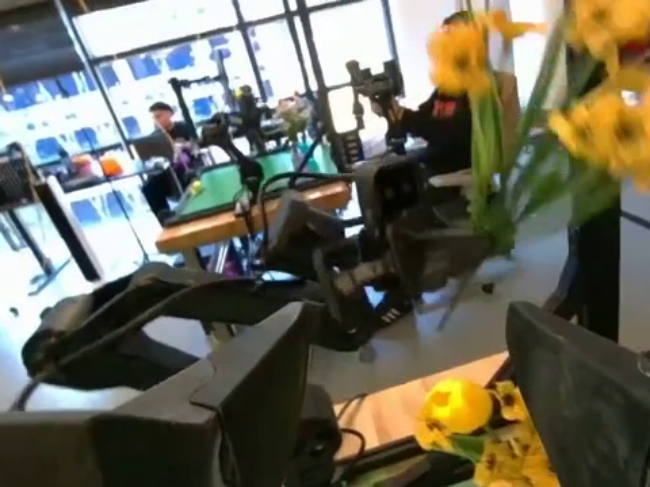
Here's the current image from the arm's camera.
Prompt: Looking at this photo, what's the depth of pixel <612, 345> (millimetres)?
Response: 75 millimetres

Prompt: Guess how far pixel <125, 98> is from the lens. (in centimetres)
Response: 391.7 centimetres

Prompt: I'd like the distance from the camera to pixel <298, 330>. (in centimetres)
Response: 9.3 centimetres

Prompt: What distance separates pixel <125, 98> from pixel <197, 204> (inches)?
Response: 102.9 inches

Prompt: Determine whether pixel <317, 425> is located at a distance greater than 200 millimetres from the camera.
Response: yes

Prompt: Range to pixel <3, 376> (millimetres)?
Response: 2704 millimetres

